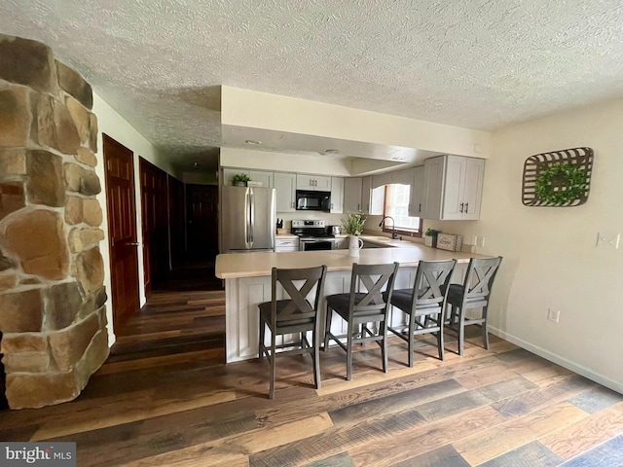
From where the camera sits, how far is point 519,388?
2.12m

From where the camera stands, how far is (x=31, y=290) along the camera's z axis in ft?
5.42

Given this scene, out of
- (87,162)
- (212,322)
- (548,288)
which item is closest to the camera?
(87,162)

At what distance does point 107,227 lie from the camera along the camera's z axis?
8.14ft

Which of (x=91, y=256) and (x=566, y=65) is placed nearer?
(x=566, y=65)

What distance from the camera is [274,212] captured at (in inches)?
170

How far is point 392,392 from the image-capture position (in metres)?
2.04

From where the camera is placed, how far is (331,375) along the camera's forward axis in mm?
2238

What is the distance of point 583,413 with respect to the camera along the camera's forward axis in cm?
186

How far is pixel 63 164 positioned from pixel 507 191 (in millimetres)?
4075

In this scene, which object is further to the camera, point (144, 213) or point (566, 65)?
point (144, 213)

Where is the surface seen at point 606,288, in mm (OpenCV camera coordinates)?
(2475, 461, 2168)

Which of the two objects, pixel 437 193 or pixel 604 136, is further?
pixel 437 193

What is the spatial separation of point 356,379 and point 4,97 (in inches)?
121

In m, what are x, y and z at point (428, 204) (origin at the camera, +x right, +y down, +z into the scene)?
(1.49, -0.37, 3.30)

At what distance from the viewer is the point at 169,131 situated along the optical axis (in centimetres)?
340

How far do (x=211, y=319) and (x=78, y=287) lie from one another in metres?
1.58

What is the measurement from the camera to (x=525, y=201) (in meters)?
2.73

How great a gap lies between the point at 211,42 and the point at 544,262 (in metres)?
3.41

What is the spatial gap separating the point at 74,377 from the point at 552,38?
3684 millimetres

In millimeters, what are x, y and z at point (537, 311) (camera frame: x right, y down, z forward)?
(2314, 801, 2646)

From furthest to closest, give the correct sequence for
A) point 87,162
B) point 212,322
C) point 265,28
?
point 212,322
point 87,162
point 265,28

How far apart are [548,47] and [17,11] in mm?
2871
